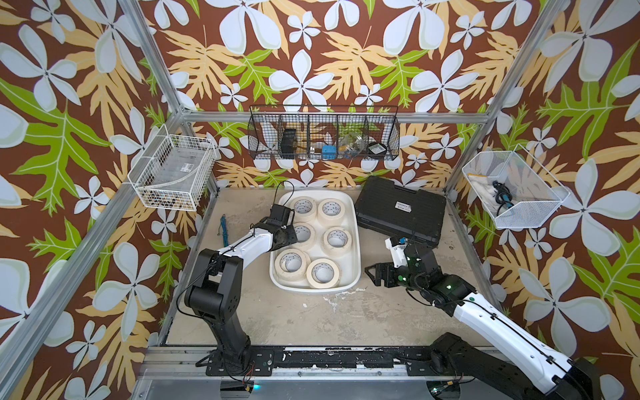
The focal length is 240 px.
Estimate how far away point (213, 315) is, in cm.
48.6
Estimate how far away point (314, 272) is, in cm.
90.6
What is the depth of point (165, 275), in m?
0.875
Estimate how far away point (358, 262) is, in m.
0.875
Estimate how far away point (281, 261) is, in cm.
90.7
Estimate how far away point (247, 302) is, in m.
0.888
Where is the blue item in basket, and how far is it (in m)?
(329, 152), 0.969 m
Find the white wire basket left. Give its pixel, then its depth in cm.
(171, 169), 80.5 cm
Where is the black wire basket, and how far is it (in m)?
(284, 137), 1.015 m
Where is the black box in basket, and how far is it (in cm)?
(288, 137), 101.8 cm
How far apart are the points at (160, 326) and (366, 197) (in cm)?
93.2
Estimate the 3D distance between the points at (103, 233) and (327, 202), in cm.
75.3
